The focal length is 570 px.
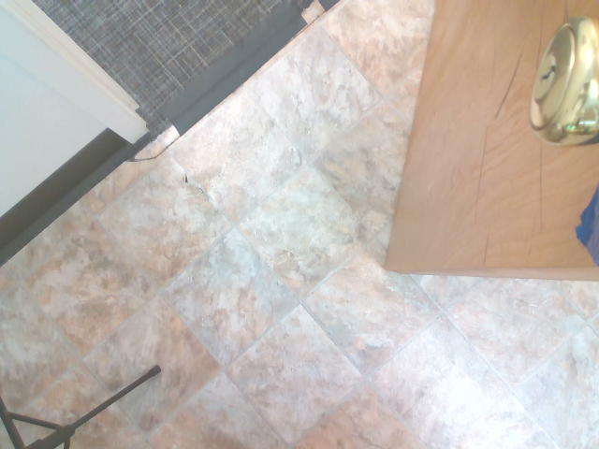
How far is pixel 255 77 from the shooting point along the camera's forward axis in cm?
117.9

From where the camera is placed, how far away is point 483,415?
1.13 metres

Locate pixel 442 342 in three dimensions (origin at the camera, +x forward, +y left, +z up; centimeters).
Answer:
(114.2, -28.7, -23.5)

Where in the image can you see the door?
(487, 167)

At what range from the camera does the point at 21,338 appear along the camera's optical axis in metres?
1.16

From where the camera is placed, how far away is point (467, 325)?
1.15 metres

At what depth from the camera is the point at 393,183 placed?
3.835ft

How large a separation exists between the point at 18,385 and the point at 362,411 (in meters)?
0.69

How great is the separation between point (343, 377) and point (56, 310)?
59.6 centimetres

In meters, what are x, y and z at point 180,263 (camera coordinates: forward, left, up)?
(1.158, 0.243, -0.077)

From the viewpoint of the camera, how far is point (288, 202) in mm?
1166

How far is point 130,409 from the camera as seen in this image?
114.2 cm

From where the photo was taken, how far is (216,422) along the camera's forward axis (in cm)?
113.7

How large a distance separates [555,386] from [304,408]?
49.9cm

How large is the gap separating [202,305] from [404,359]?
42.2 centimetres
